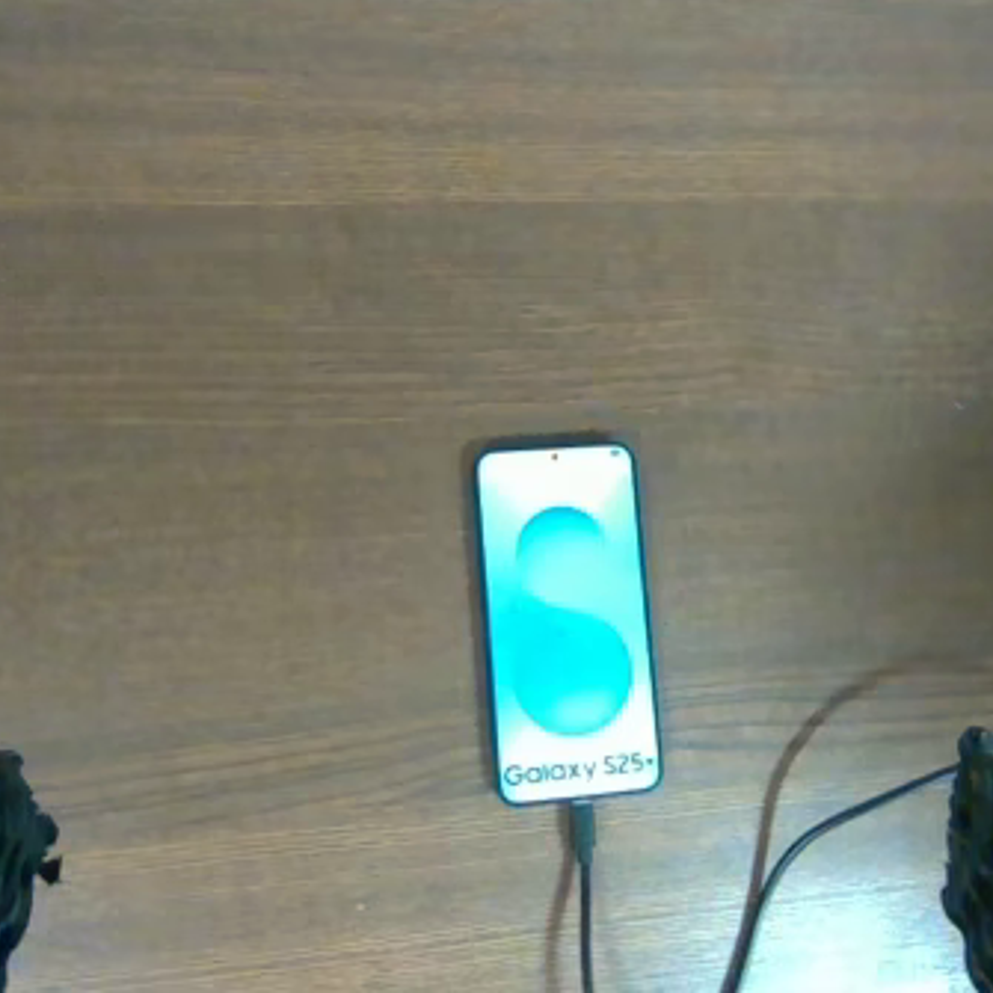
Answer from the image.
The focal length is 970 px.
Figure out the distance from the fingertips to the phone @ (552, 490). around 34.9 cm
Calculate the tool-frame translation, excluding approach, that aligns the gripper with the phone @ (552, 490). 2.4 cm right and 13.5 cm down
